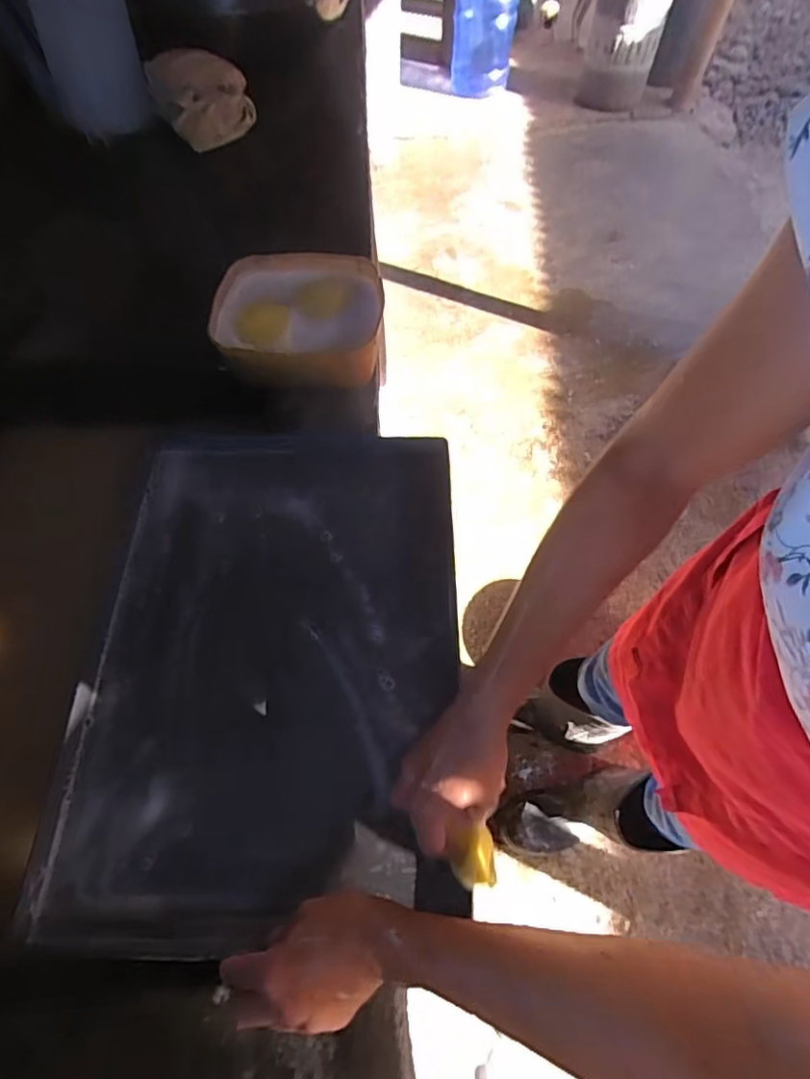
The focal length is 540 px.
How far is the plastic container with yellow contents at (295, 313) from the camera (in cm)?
66.8
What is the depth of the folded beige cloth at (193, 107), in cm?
91.3
